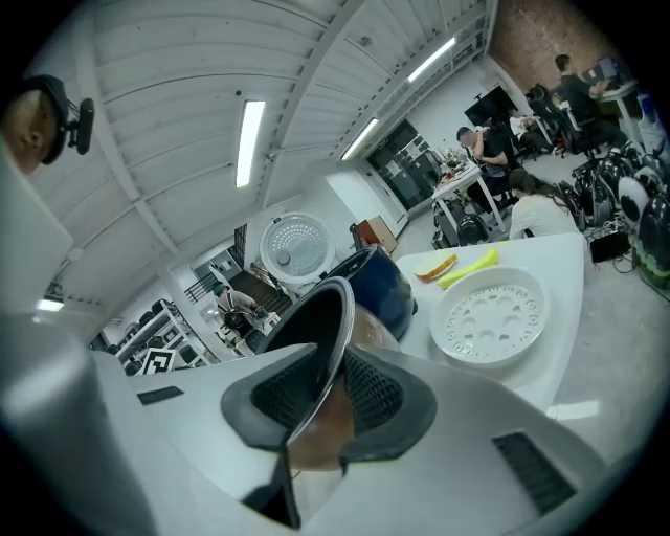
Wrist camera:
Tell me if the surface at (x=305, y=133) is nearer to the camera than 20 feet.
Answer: yes
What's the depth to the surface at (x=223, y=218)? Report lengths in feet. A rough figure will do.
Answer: 10
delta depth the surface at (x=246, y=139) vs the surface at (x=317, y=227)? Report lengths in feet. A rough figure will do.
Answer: 2
